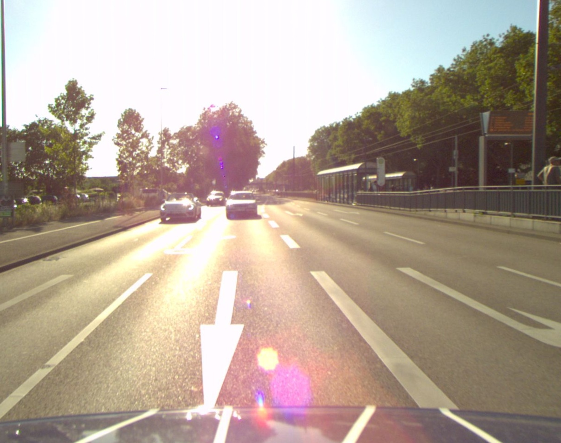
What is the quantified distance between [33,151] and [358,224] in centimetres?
7069

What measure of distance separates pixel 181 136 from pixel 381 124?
119ft

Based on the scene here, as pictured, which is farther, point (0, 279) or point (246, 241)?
point (246, 241)

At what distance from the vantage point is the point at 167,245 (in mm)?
12178

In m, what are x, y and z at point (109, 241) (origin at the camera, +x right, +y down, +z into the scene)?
(-5.73, 0.67, 13.34)

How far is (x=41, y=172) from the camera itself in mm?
66548

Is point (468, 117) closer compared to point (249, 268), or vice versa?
point (249, 268)

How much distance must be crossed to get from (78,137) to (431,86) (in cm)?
6388

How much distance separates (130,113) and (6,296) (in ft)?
106

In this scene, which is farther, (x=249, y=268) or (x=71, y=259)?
(x=71, y=259)

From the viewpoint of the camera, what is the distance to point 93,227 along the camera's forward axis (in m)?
17.0

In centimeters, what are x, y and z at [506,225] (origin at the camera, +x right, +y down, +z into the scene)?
(675, 6, 1389)

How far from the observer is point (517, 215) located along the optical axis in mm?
13589

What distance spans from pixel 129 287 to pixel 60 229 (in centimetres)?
1069

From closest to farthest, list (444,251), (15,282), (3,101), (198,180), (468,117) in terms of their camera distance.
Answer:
(15,282) < (444,251) < (3,101) < (468,117) < (198,180)

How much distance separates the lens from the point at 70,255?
34.9 ft

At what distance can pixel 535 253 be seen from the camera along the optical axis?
10.4 m

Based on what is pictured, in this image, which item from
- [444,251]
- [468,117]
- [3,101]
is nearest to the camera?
[444,251]

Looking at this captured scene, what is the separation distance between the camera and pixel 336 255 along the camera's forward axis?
34.2 feet

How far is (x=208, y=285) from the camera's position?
7327 mm

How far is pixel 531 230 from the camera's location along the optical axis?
12.8 metres

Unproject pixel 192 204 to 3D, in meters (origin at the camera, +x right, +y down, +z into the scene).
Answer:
(-4.58, -0.85, 21.02)

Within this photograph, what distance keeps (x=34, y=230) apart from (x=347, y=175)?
2519 centimetres
